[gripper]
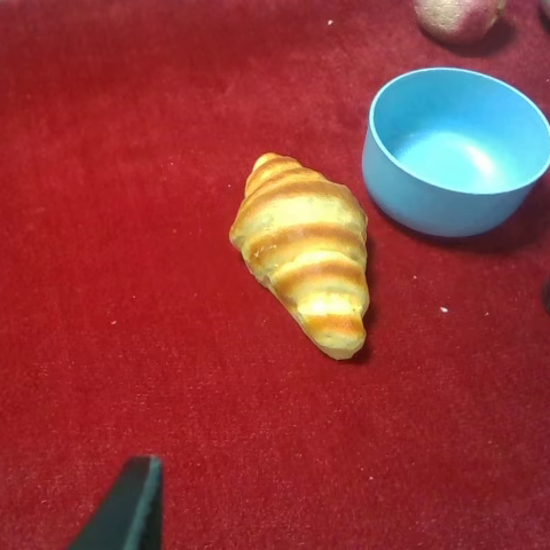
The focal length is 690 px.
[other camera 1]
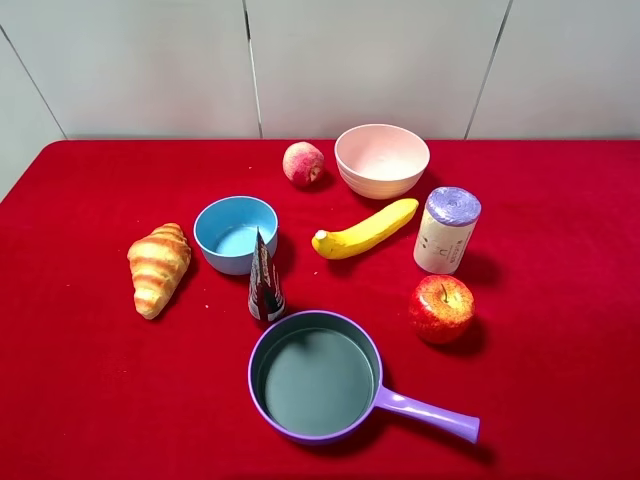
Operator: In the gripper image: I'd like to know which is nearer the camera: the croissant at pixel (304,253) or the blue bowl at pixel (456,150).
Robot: The croissant.
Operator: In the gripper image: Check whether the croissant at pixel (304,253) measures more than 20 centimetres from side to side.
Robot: No.
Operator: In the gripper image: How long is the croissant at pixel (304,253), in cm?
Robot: Around 10.8 centimetres.
